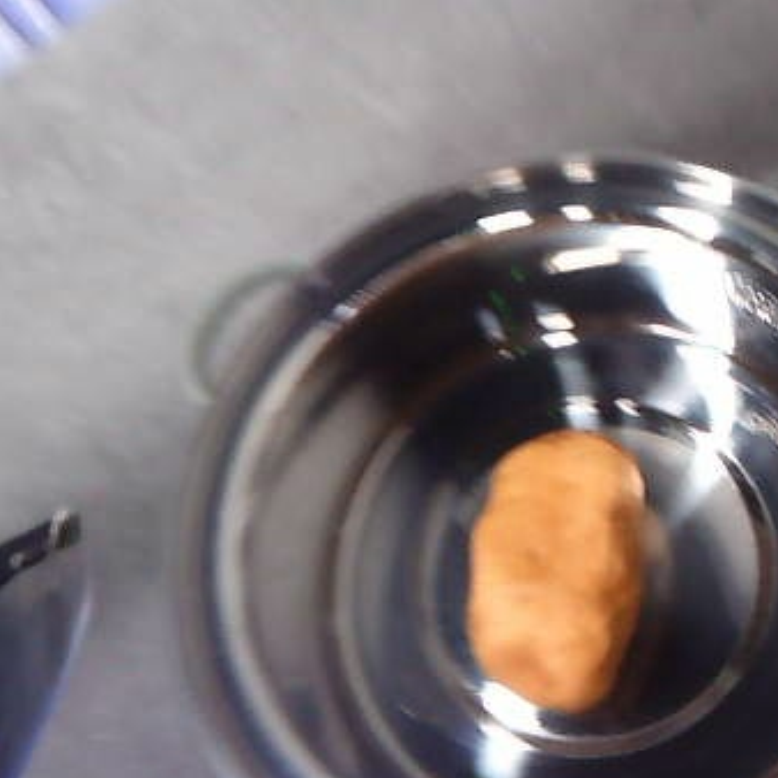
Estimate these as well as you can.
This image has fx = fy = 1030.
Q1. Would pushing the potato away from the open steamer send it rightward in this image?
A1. yes

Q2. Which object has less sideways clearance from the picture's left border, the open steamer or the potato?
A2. the open steamer

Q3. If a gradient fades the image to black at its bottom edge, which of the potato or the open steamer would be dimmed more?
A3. the potato

